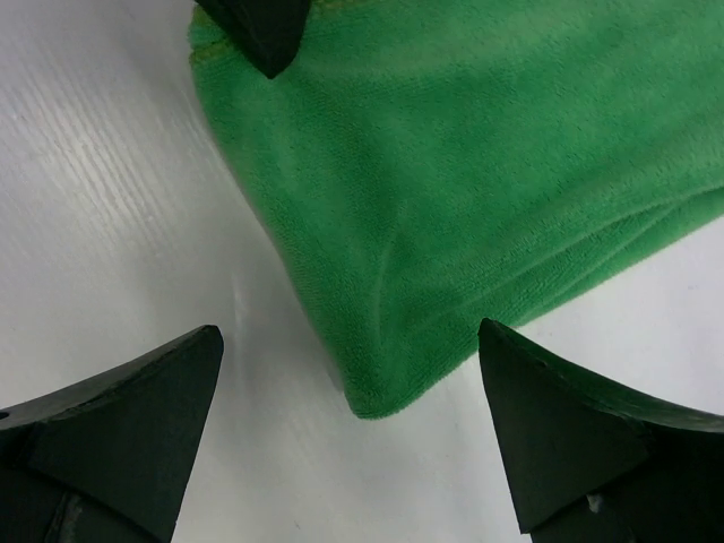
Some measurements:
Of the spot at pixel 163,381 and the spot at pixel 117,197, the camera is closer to the spot at pixel 163,381.
